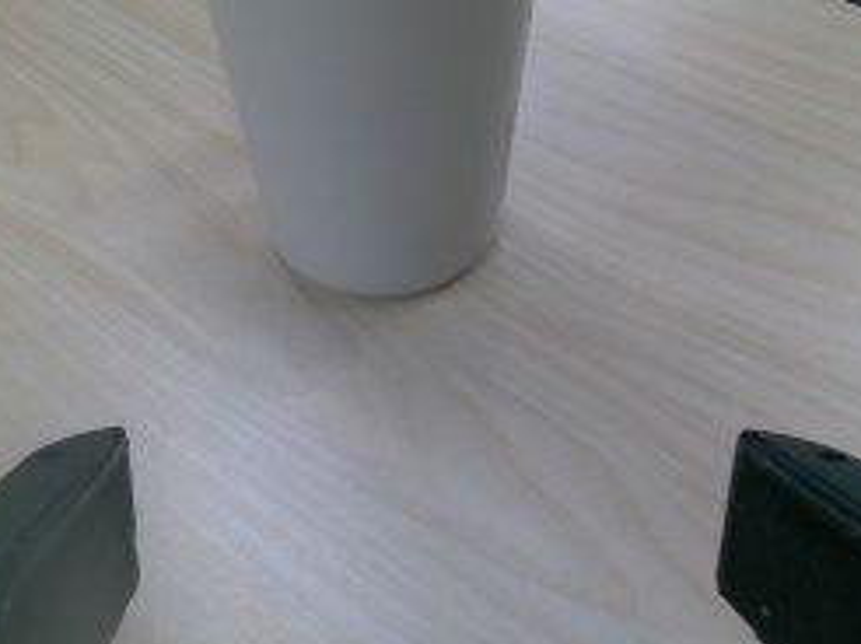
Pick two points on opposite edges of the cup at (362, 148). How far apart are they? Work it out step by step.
Real size ≈ 6.4 cm
Endpoints: (246, 148), (509, 148)
Size in pixels = 509 - 246 = 263 px
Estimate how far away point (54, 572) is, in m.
0.075
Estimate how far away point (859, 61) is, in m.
0.261
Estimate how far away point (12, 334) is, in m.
0.220
